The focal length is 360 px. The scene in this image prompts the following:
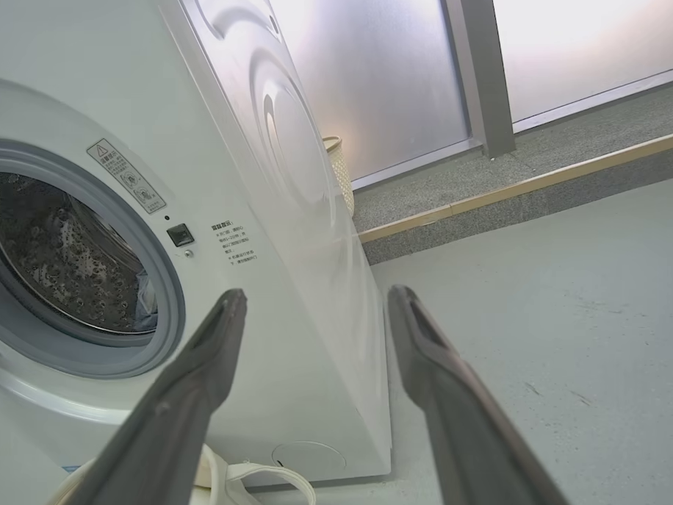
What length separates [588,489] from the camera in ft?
1.58

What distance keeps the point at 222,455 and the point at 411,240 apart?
0.75 meters

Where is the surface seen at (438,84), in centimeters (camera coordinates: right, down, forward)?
(32.4, -53.7, 116.7)

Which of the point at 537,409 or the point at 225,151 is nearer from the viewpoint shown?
the point at 225,151

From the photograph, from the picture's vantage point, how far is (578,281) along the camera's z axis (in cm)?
79.1

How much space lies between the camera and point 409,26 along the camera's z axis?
1080mm

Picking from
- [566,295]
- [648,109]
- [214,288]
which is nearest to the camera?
[214,288]

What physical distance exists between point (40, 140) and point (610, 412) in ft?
2.68

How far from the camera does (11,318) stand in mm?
495

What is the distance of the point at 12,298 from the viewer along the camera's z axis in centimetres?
50.3

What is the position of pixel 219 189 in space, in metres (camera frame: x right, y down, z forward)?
(-0.110, -0.059, 0.333)

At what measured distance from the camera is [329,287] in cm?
51.1

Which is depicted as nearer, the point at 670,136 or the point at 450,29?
the point at 670,136

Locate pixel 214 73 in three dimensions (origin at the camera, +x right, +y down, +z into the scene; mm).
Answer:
(-113, -165, 325)

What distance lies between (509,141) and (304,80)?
67.2cm

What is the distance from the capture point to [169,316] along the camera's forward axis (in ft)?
1.45

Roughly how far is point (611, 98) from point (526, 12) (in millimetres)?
394

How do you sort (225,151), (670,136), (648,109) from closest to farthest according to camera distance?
(225,151)
(670,136)
(648,109)

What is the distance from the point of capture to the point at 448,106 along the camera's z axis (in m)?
1.20

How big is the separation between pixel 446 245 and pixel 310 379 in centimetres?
74.2

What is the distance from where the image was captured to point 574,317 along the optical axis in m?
0.72

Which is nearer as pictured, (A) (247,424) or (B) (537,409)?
(A) (247,424)

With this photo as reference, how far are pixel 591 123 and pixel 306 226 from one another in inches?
42.92
